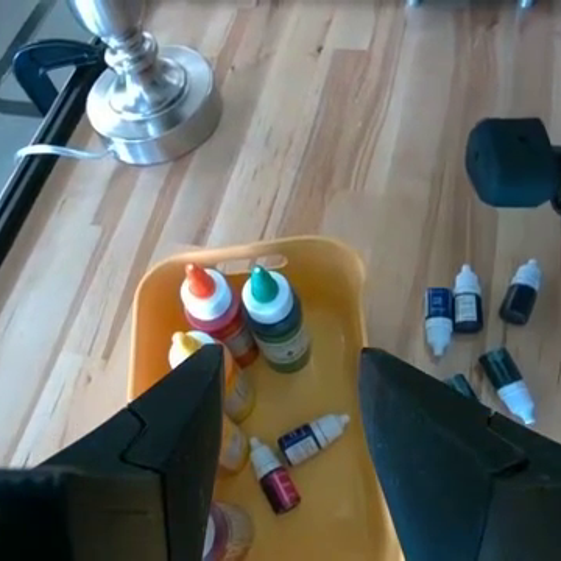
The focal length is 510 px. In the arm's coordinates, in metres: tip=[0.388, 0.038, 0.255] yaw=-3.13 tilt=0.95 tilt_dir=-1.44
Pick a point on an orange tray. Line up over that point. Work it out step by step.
Orange tray: pixel (337, 273)
Spot straight below the gripper: (340, 530)
Gap right in the image ≈ 0.014 m
Gap up in the image ≈ 0.146 m
Image right, in the arm's axes = (cos(yaw), sin(yaw)) = (cos(-3.13), sin(-3.13)) = (-1.000, -0.012)
Image up, in the arm's axes = (-sin(yaw), cos(yaw)) = (0.012, -1.000)
Move = gap right · image right + gap up · image up = 0.014 · (-1.000, -0.012) + 0.146 · (0.012, -1.000) = (-0.012, -0.146) m
Goal = tip + move = (0.388, 0.038) + (-0.012, -0.146) = (0.376, -0.108) m
Length of the move = √((-0.012)² + (-0.146)²) = 0.146 m
Lined up already (within 0.02 m)? 0.146 ≥ 0.02, so no
